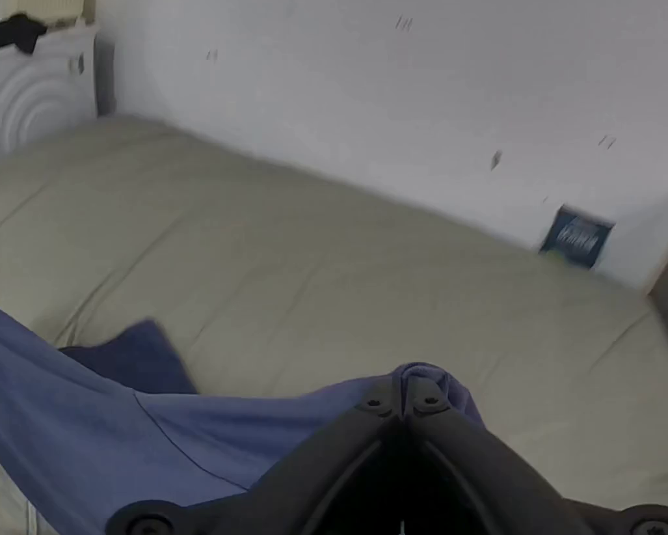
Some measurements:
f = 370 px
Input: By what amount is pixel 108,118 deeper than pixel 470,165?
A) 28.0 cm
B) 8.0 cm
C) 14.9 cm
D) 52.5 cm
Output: A
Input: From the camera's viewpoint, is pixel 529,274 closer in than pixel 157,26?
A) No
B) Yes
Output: B
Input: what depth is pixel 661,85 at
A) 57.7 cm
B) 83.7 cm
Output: A
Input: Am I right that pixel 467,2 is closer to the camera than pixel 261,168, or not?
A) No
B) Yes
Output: B
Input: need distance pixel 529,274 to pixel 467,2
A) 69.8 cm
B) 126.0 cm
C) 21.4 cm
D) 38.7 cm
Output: A
